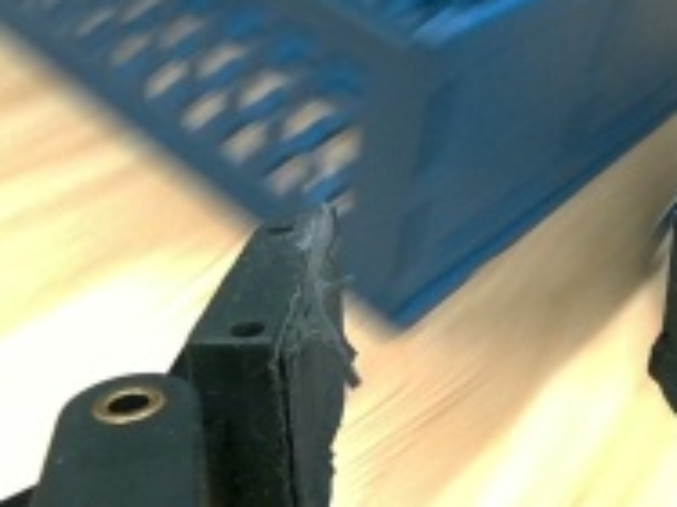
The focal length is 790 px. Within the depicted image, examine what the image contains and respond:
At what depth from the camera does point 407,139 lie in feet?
0.62

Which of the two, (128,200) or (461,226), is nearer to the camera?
(461,226)

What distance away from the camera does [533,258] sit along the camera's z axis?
0.843 ft

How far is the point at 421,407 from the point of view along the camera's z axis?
0.21 m

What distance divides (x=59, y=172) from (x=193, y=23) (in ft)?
0.23

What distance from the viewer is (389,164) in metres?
0.20

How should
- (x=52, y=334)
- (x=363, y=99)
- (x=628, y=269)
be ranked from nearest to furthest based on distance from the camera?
(x=363, y=99) < (x=52, y=334) < (x=628, y=269)

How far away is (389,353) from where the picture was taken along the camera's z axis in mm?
224

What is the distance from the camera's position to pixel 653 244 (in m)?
0.27

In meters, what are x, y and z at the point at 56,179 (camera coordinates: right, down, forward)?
(-0.088, -0.023, 0.265)

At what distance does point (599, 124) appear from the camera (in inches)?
10.27

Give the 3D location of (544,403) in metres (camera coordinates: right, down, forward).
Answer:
(0.058, 0.042, 0.215)

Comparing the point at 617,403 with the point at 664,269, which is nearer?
the point at 617,403

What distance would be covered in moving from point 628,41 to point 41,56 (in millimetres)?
210

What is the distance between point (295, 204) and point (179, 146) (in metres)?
0.06

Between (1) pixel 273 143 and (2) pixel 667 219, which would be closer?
(1) pixel 273 143

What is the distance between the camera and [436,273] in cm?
23.1

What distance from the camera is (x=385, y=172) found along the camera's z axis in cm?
20.0

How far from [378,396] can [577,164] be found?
0.383ft

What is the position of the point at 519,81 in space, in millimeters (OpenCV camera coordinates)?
(47, -45, 201)

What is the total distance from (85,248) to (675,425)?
180 millimetres

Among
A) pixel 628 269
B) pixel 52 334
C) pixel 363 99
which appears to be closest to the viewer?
pixel 363 99

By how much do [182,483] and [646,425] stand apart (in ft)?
0.60
